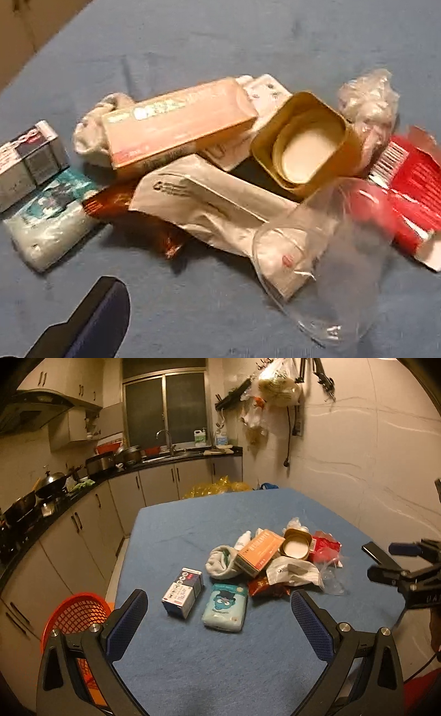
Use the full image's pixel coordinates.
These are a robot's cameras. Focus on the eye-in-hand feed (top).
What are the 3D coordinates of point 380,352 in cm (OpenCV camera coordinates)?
(8.9, 10.2, 21.5)

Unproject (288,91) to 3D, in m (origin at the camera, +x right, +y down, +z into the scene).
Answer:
(0.060, -0.078, 0.365)

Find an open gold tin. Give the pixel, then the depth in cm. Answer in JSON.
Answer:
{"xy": [305, 146], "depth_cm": 31.1}

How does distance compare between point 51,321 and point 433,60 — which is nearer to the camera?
point 51,321

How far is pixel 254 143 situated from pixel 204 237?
8.3 cm

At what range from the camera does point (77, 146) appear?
0.33 m

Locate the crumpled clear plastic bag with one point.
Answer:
[329, 280]

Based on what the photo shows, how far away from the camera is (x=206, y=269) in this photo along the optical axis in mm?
271

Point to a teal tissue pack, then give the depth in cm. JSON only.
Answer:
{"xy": [52, 222], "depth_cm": 28.7}

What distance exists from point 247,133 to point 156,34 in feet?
0.90

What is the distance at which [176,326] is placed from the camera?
245 millimetres

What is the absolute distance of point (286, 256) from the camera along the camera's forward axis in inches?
9.80

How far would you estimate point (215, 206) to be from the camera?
0.27 m

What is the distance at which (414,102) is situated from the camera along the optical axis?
0.37 meters

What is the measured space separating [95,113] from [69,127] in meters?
0.07

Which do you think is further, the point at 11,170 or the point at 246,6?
the point at 246,6

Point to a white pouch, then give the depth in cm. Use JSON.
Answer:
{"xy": [201, 202], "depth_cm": 26.8}

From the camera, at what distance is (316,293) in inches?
9.77

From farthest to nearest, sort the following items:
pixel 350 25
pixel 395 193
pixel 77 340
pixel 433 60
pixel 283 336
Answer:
pixel 350 25 > pixel 433 60 > pixel 395 193 > pixel 283 336 > pixel 77 340

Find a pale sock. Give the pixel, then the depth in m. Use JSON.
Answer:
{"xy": [92, 130], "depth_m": 0.330}

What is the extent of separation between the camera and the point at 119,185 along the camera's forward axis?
29.0cm

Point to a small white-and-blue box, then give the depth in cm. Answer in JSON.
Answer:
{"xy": [20, 163], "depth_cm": 32.0}

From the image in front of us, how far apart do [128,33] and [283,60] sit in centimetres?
22.1
